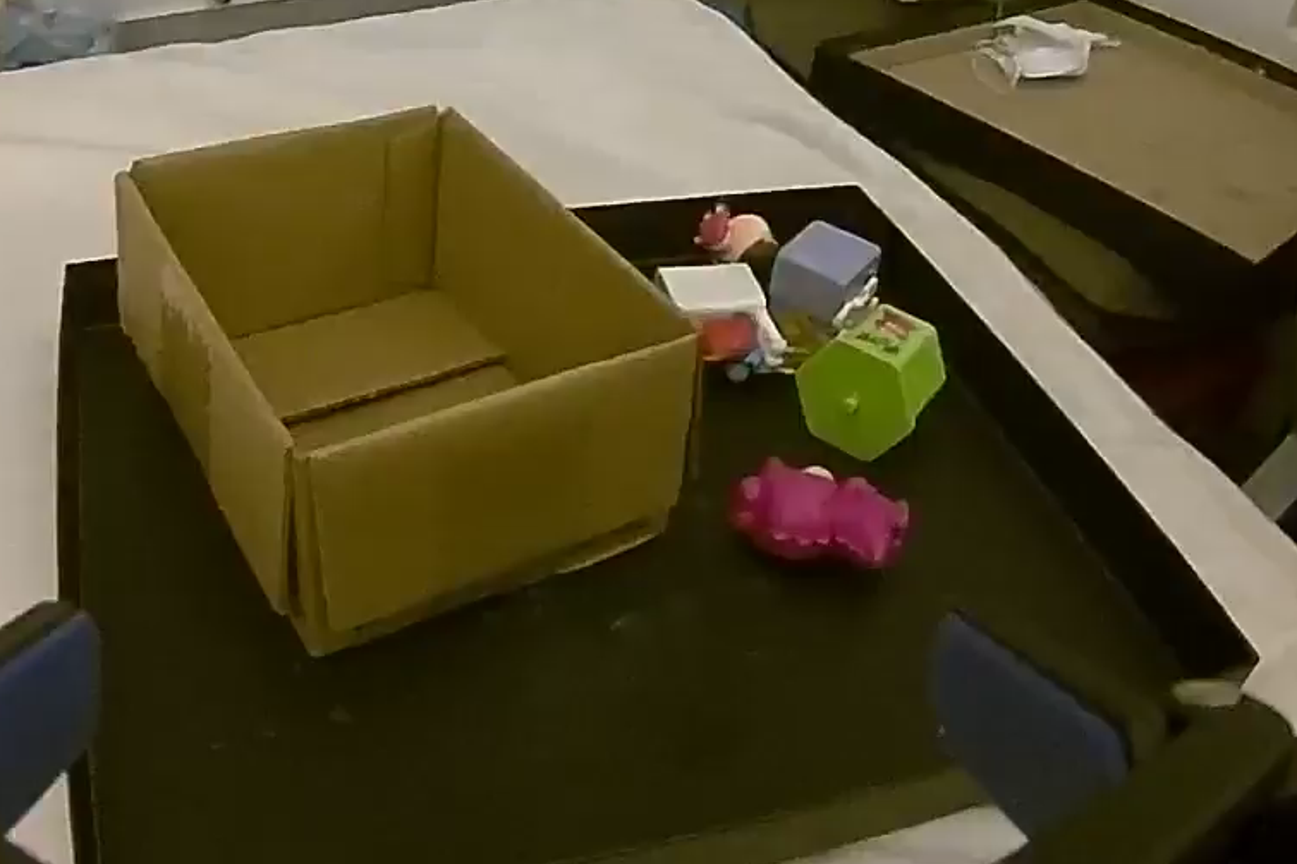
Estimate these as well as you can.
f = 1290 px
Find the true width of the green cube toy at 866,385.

71 millimetres

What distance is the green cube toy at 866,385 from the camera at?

549 millimetres

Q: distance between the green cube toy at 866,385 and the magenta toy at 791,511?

85 millimetres

